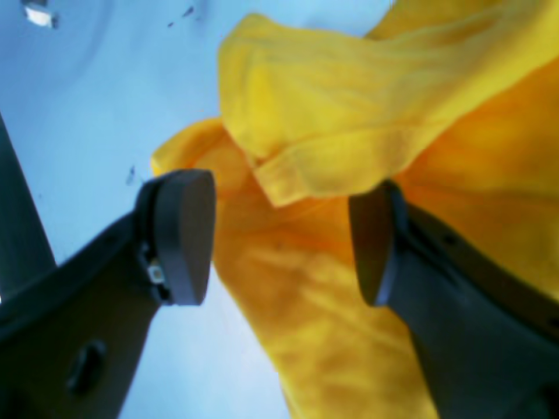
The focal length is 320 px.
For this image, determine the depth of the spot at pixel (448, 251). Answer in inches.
2.8 inches
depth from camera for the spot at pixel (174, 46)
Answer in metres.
0.223 metres
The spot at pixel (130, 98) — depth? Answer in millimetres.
233 millimetres
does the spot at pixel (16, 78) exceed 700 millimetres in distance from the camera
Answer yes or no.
No
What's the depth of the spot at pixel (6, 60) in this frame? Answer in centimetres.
27.8 centimetres
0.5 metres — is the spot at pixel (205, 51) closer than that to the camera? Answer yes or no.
Yes
